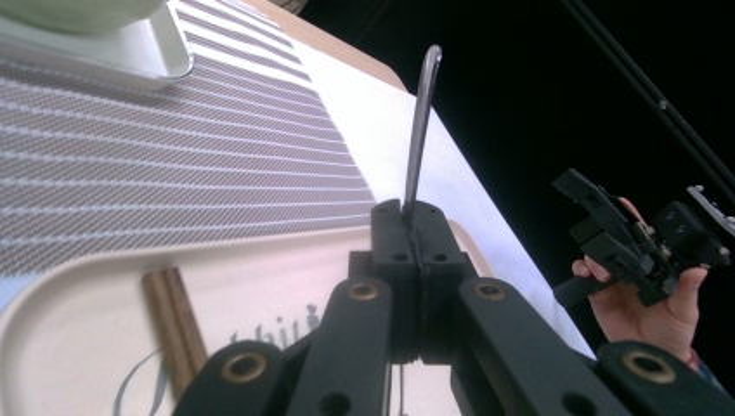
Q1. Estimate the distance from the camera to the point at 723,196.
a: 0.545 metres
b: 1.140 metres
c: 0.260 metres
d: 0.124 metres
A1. b

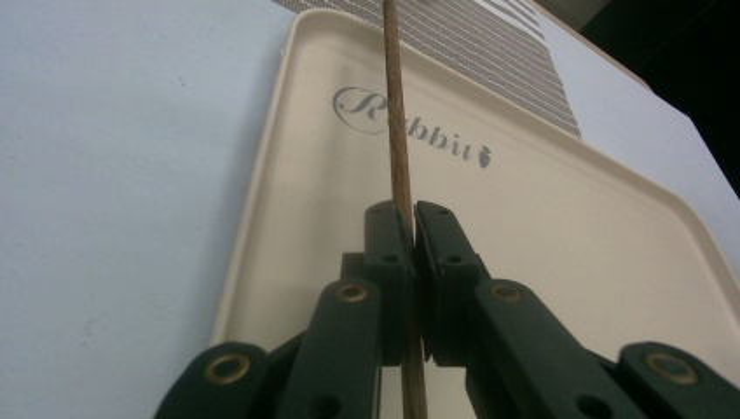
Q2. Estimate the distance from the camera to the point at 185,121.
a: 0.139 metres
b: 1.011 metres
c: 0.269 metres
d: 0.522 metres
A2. a

